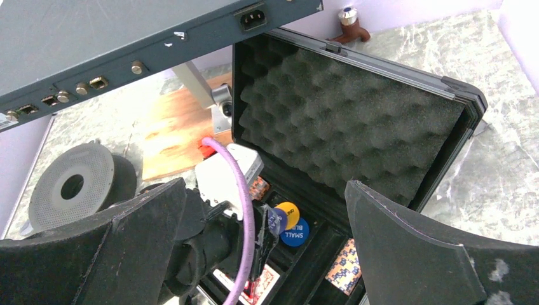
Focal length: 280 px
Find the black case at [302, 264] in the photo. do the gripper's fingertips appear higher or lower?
higher

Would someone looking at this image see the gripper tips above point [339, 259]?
yes

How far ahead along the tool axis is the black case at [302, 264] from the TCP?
59 mm

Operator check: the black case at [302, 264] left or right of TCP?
right

